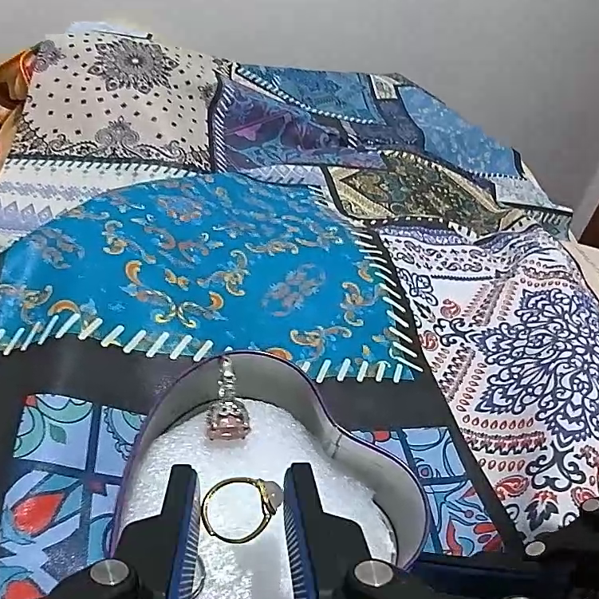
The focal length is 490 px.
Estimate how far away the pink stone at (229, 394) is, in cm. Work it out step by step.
True span: about 2.9 cm
Endpoints: (229, 360), (229, 440)
Span in the image = 440 - 360 = 80 px
Depth = focal length * true span / span in the image = 490 * 2.9 / 80 = 17.8 cm
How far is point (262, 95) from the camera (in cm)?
59.7
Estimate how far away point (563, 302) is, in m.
0.249
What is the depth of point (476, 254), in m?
0.325
